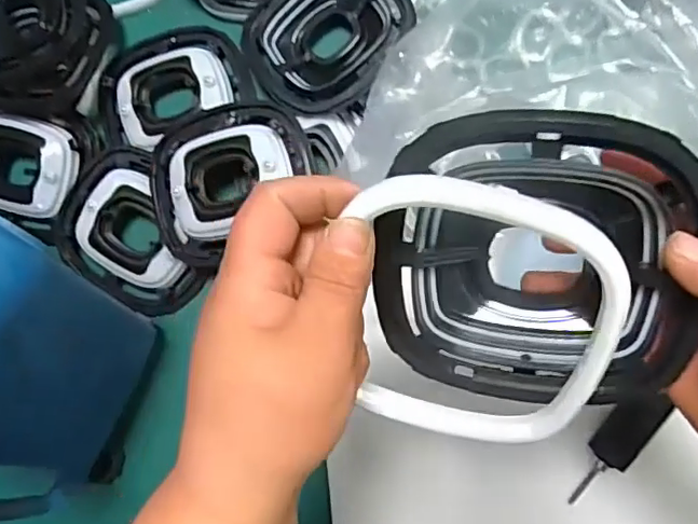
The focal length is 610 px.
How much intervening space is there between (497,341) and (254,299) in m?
0.121

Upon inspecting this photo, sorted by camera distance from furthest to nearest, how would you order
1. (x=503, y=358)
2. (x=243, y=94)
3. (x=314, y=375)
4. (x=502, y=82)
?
(x=243, y=94) > (x=502, y=82) > (x=503, y=358) > (x=314, y=375)

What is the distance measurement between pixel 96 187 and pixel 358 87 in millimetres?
250

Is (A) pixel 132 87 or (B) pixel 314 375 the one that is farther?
(A) pixel 132 87

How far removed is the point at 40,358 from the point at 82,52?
1.015 ft

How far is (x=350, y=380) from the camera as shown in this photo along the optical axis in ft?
0.741

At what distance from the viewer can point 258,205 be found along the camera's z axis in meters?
0.237

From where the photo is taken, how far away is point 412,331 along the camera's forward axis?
0.964ft

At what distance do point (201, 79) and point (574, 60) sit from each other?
326mm

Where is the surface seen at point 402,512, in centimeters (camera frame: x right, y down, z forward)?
(4.5, 20.9, 51.4)

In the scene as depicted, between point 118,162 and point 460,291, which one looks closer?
point 460,291

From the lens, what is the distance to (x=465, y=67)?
1.755ft

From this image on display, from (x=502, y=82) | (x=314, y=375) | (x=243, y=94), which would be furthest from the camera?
(x=243, y=94)

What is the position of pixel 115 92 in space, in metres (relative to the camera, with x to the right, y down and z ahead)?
(-0.215, -0.158, 0.580)

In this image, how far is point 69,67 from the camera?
56.3 cm

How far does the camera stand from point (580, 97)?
12.50 inches

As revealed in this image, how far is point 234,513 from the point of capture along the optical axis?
0.722 ft

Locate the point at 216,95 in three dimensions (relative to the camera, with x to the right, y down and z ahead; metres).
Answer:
(-0.118, -0.150, 0.556)

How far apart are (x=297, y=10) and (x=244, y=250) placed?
0.377 m

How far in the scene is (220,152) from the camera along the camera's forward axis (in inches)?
20.31

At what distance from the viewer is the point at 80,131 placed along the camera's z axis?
1.920 feet

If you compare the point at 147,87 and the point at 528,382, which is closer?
the point at 528,382

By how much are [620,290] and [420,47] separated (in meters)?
0.339
